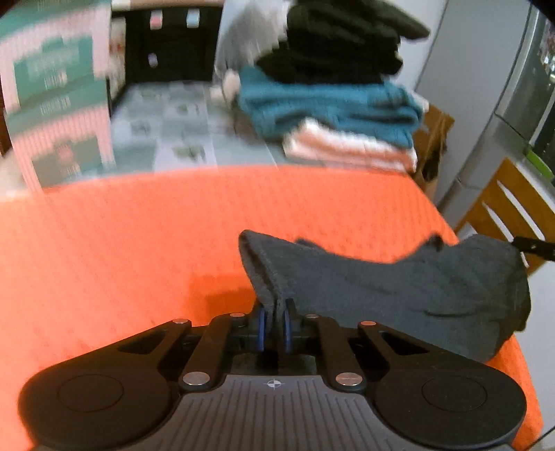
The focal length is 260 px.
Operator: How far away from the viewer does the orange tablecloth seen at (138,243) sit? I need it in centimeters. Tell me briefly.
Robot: The range from the camera to the orange tablecloth seen at (138,243) is 26.5 cm.
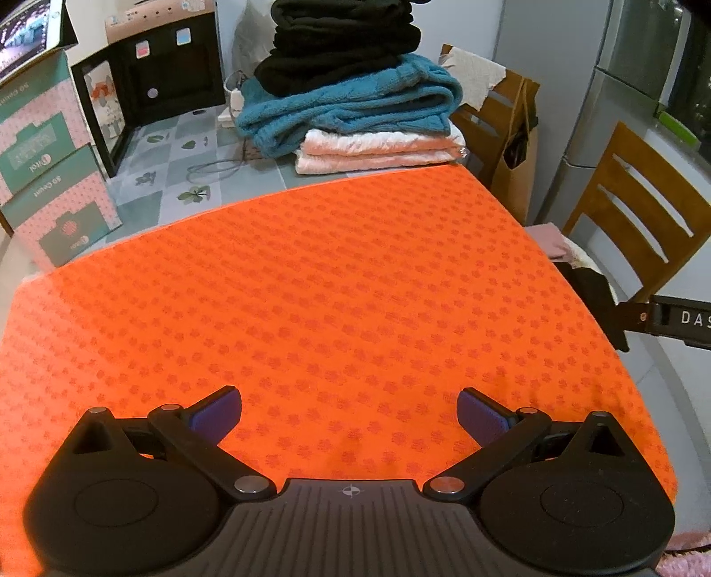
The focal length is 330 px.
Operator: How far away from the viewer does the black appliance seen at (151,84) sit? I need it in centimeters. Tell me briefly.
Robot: The range from the camera to the black appliance seen at (151,84) is 61.0 cm.
